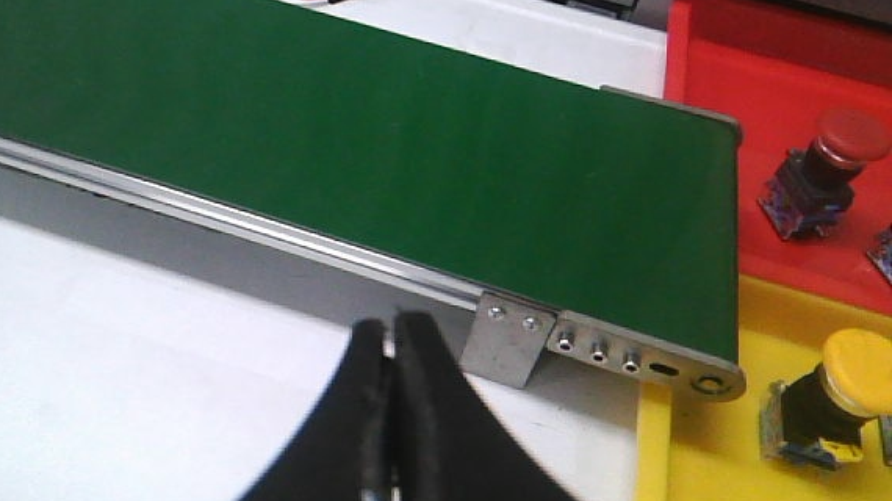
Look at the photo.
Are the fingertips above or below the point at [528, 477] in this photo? In the photo, the fingertips are above the point at [528, 477].
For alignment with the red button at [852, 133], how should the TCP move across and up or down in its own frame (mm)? The sideways and vertical offset from the gripper's axis to the red button at [852, 133] is 241 mm right and 57 mm down.
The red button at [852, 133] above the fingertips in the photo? Yes.
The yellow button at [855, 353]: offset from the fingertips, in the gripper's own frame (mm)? The gripper should go 192 mm right, 117 mm down and 182 mm forward.
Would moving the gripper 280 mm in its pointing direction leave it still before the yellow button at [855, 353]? No.
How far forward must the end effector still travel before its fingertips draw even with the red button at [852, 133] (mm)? About 295 mm, forward only.
